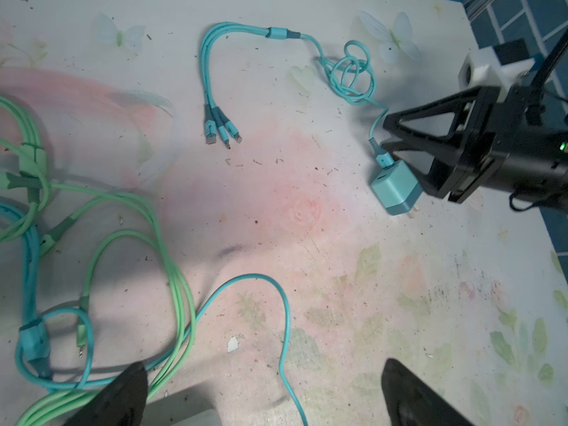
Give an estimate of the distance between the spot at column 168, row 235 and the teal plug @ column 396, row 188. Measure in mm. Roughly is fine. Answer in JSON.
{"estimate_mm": 241}
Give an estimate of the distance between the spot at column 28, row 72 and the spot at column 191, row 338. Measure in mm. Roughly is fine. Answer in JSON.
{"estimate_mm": 244}
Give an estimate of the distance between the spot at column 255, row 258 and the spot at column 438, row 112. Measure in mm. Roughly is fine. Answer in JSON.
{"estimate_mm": 218}
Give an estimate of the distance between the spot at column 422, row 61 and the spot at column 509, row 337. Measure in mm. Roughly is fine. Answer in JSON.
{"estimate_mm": 390}
